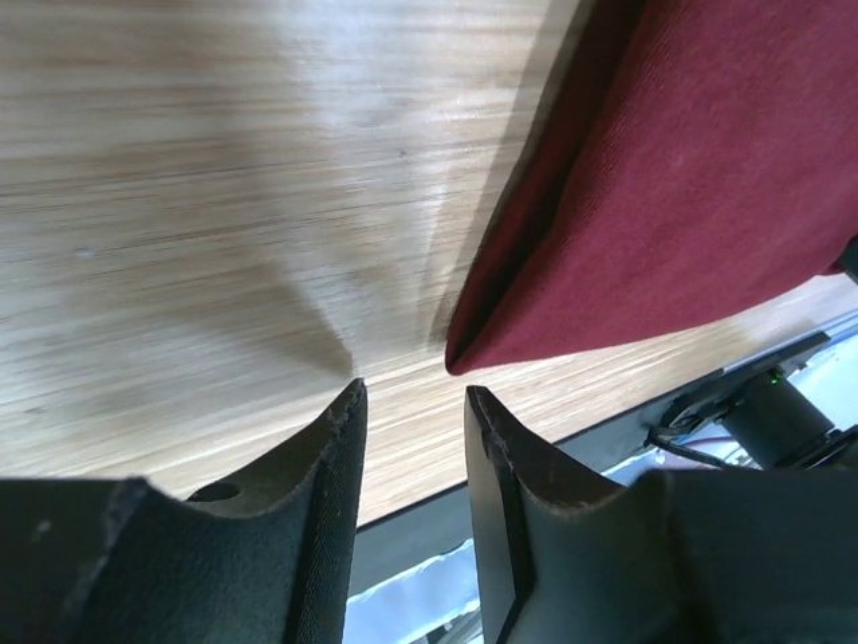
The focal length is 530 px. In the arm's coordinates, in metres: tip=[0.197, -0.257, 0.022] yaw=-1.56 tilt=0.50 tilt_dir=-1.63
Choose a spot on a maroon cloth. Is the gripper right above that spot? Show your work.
Maroon cloth: pixel (687, 191)
Where the gripper would land: (398, 357)
Error right in the picture ≈ 0.088 m
Error up in the picture ≈ 0.035 m
Picture right, in the arm's axes = (cos(yaw), sin(yaw)) = (cos(-1.56), sin(-1.56)) = (0.011, -1.000)
Picture up, in the arm's axes = (-sin(yaw), cos(yaw)) = (1.000, 0.011)
Move = error right · picture right + error up · picture up = 0.088 · (0.011, -1.000) + 0.035 · (1.000, 0.011) = (0.036, -0.088) m
Target = tip + move = (0.197, -0.257) + (0.036, -0.088) = (0.233, -0.345) m
Distance to move = √(0.036² + (-0.088)²) = 0.095 m
Lined up (within 0.02 m)? 0.095 ≥ 0.02, so no
